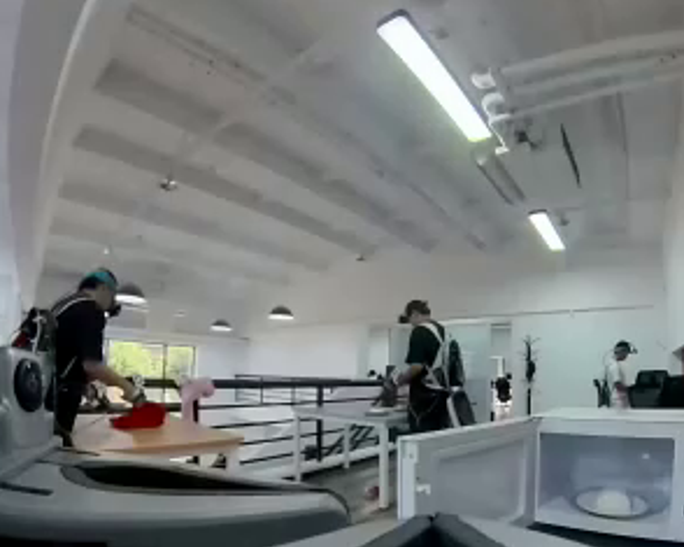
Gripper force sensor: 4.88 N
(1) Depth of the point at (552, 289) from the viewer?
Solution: 4.68 metres
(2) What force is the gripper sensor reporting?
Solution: The gripper force sensor reads 4.88 N.
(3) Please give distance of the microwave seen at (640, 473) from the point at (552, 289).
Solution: 4.93 metres
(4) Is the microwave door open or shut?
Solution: The microwave door is open.
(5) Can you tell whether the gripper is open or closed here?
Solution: No, the gripper's jaws can't be made out clearly enough to tell whether it is open or closed.
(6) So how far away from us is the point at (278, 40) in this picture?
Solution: 2.53 metres
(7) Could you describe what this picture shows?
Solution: It shows a bright white room with a sloped ceiling, where people wearing harness-like gear work at tables beside a dark railing, with a white microwave in the foreground.
